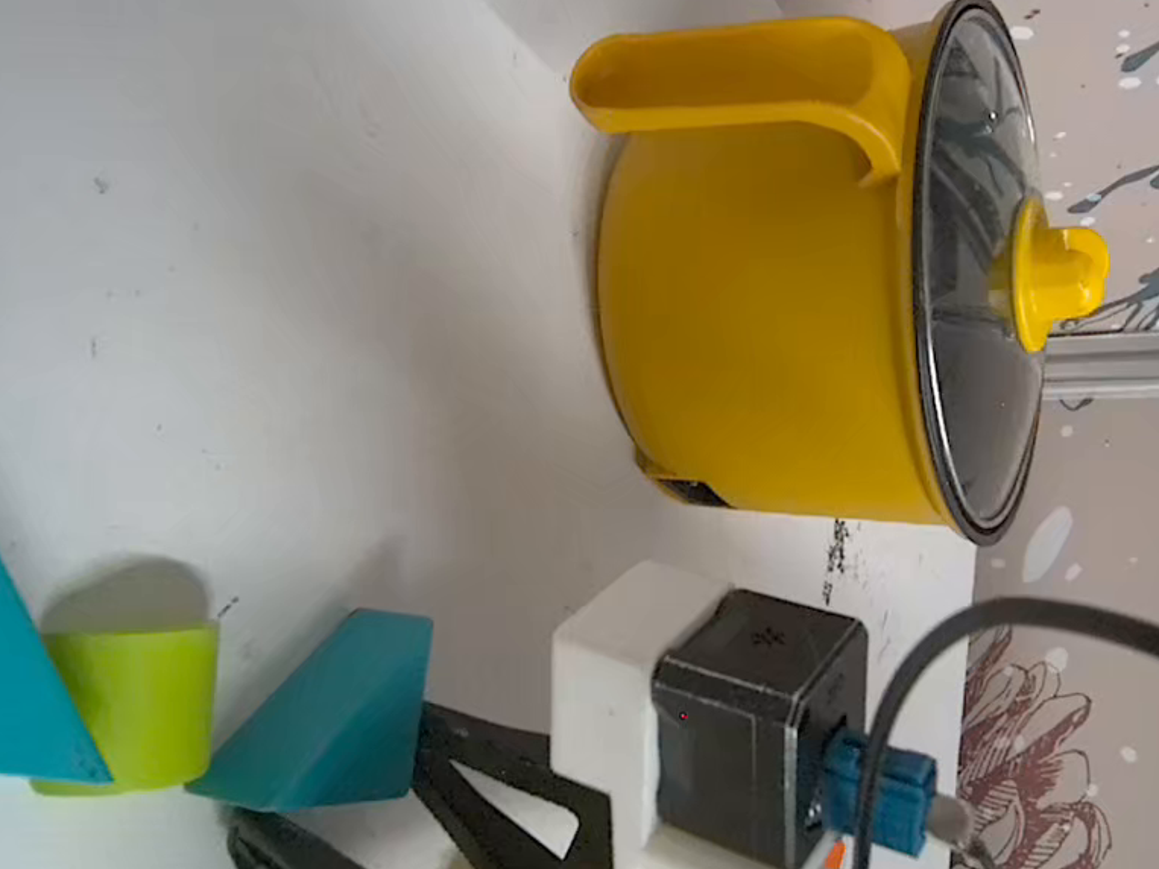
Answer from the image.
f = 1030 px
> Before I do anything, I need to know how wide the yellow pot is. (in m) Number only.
0.17
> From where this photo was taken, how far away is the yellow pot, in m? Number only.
0.30
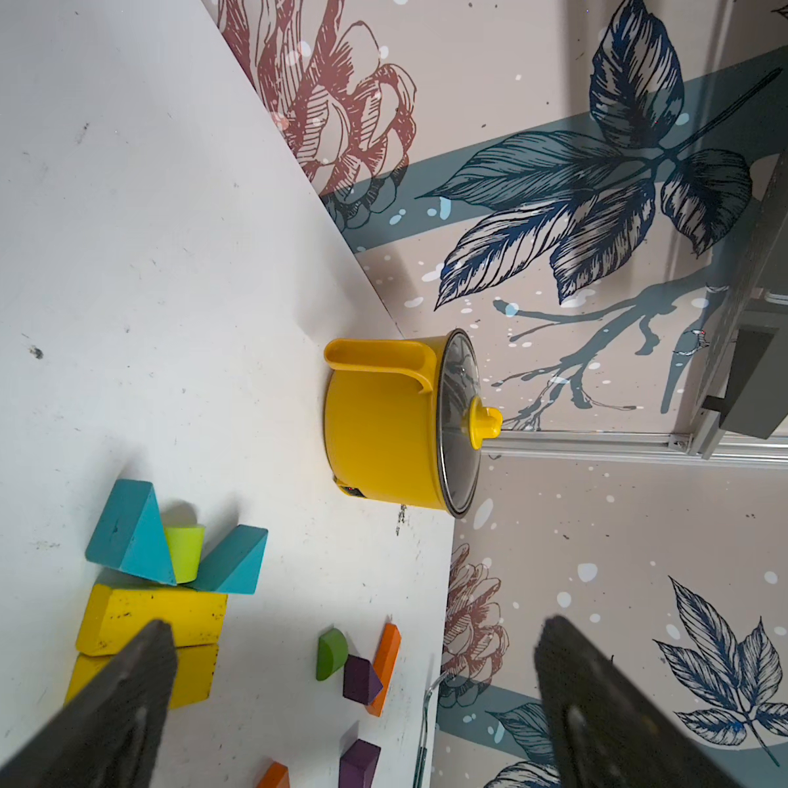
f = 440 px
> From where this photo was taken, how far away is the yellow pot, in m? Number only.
0.39
